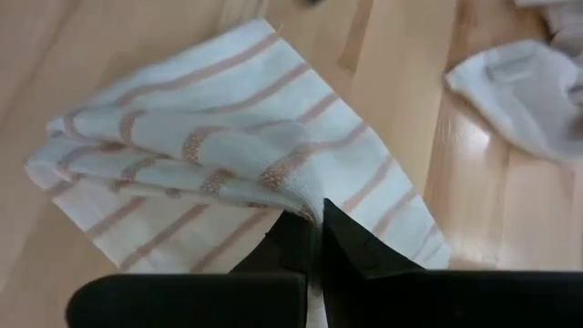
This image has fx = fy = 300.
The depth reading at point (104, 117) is 182 mm.
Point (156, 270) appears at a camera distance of 194 mm.
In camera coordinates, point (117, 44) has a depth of 217 mm.
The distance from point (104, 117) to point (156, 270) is 103 mm.
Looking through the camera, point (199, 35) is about 235 mm away.
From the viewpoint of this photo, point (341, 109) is 248 mm away.
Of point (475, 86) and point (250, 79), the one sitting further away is point (475, 86).
